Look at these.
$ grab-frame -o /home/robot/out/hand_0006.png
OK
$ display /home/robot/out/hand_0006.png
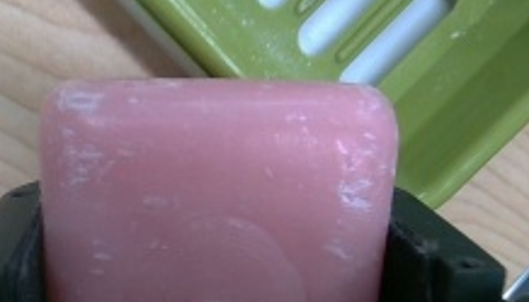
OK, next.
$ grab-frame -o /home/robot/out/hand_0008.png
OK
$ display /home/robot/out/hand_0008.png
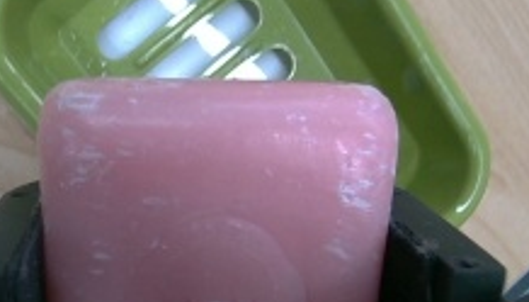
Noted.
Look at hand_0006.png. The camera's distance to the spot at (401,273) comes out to 3.3 inches.
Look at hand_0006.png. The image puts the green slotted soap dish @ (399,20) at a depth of 6.1 inches.
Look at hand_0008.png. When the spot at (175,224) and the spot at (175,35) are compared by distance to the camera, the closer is the spot at (175,224).
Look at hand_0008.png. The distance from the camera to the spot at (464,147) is 5.8 inches.
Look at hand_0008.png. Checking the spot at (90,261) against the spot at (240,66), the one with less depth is the spot at (90,261).
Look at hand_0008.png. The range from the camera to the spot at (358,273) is 3.2 inches.
